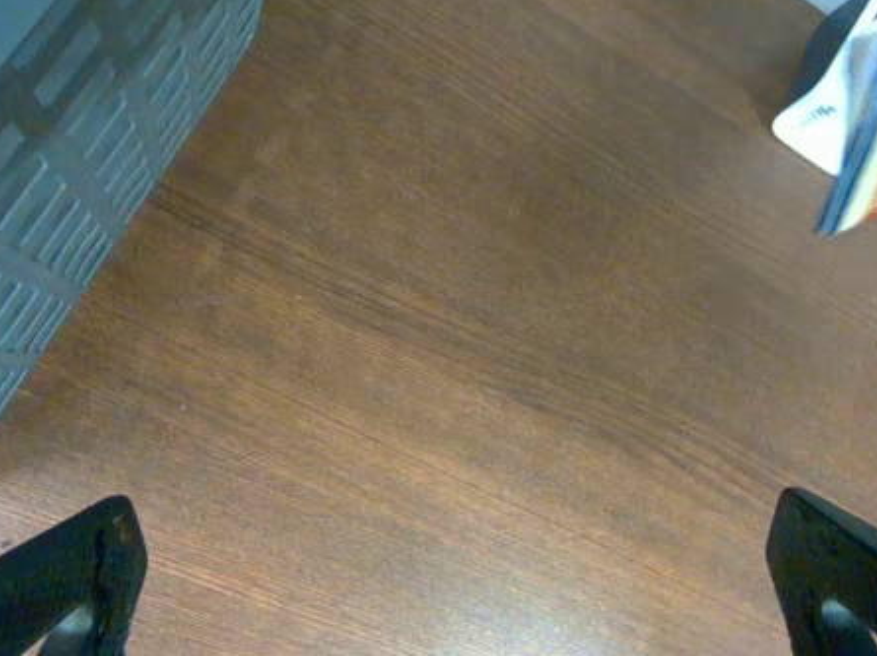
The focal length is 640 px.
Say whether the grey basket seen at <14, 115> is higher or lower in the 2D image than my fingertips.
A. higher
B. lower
A

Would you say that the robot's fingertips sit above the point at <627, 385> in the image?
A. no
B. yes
A

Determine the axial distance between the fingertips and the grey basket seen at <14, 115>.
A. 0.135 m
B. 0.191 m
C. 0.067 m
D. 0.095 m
D

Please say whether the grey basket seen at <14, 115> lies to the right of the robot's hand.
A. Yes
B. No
B

